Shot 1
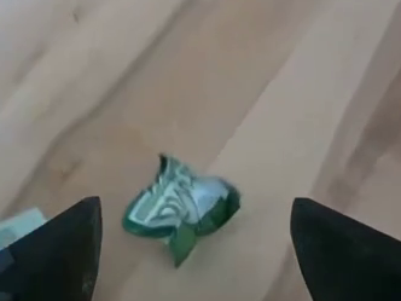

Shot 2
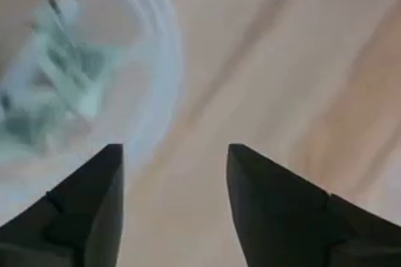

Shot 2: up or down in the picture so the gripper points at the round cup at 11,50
up
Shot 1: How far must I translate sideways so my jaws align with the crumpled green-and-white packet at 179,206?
0.4 centimeters to the left
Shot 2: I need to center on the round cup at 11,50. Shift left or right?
left
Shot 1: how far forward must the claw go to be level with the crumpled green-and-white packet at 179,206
2.8 centimeters
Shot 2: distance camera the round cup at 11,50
18.1 centimeters
